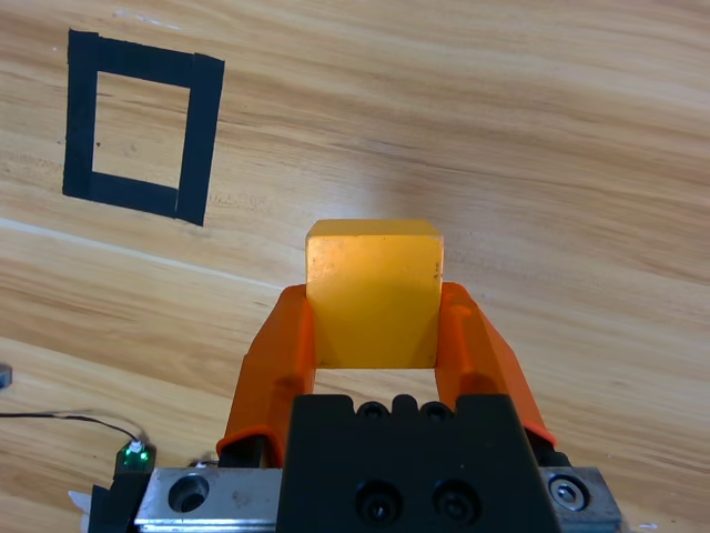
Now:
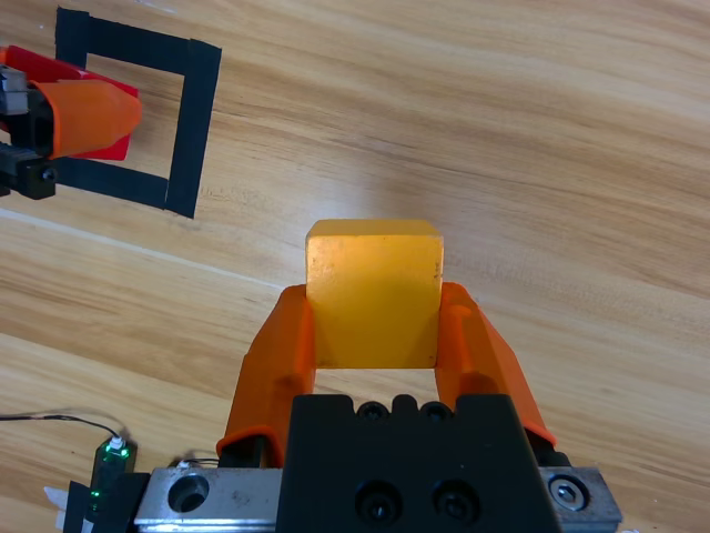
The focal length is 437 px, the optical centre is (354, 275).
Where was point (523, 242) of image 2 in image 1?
[526, 237]
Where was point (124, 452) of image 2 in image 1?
[144, 455]
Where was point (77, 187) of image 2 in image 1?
[92, 200]
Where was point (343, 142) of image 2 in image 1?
[345, 146]
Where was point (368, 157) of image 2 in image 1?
[370, 159]
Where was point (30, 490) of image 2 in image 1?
[56, 494]
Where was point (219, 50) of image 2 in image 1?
[222, 62]
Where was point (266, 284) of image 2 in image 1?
[275, 288]
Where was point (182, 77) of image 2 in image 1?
[188, 90]
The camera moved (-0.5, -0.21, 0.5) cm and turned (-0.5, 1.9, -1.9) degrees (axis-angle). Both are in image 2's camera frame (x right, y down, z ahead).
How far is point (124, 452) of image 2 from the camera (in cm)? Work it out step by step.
Match in image 1: (144, 455)
Lens distortion: small
With the camera's turn undone = (144, 455) rotated by (0.5, -1.9, 1.9) degrees = (121, 446)
Shift in y = 446 - 452 = -6 px, too small to triangulate
Depth by eye ≈ 31.1 cm
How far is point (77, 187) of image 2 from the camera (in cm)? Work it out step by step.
Match in image 1: (92, 200)
Lens distortion: small
With the camera's turn undone = (92, 200) rotated by (0.5, -1.9, 1.9) degrees = (74, 185)
Shift in x = 74 - 77 = -3 px, too small to triangulate
Depth by eye ≈ 28.0 cm
